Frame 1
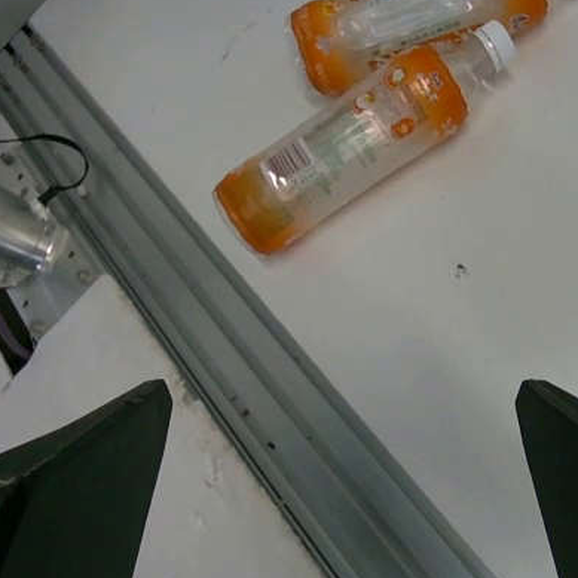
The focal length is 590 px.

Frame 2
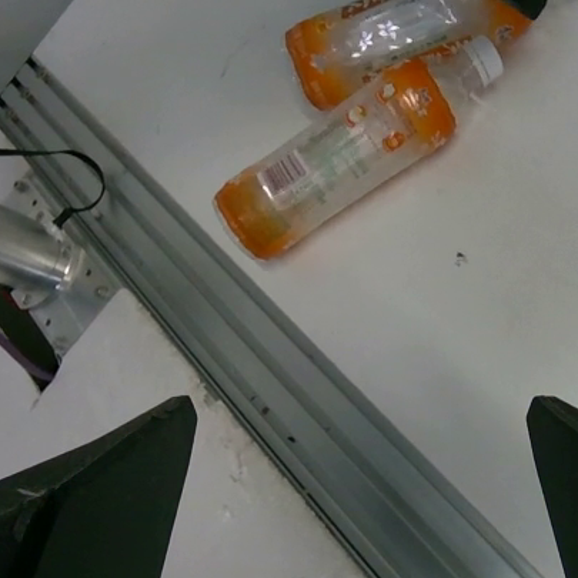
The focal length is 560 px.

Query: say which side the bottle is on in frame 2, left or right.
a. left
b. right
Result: b
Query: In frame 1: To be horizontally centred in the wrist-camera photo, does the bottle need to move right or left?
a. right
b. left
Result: b
